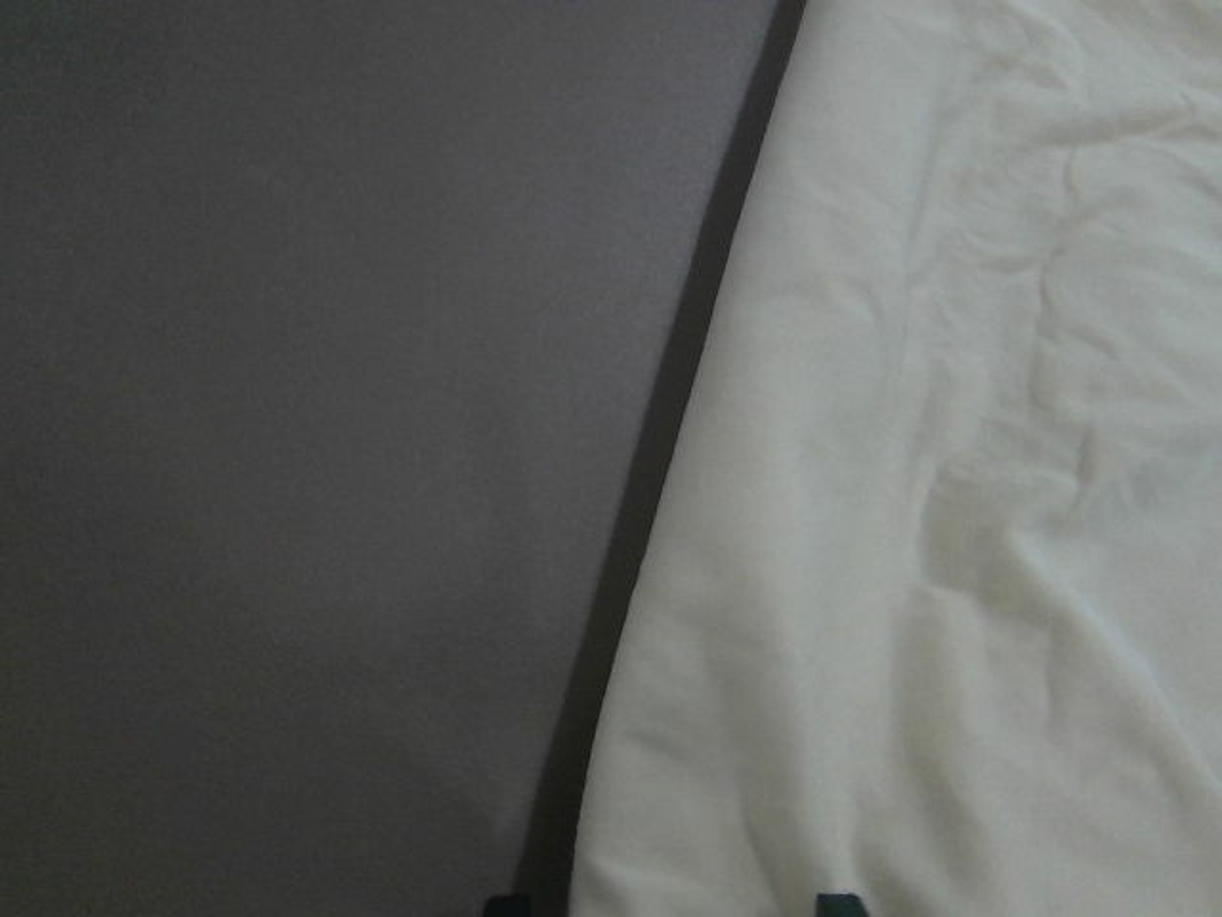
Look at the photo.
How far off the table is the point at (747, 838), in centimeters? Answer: 1.8 centimetres
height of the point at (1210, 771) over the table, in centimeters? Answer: 2.1 centimetres
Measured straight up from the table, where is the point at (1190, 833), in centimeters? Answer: 2.0 centimetres
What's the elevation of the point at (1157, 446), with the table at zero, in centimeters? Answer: 1.6 centimetres
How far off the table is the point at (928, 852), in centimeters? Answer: 1.6 centimetres
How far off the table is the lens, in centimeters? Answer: 16.1 centimetres
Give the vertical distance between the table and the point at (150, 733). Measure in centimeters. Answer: 0.0 centimetres
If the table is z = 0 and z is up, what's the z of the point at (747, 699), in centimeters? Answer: 1.7 centimetres
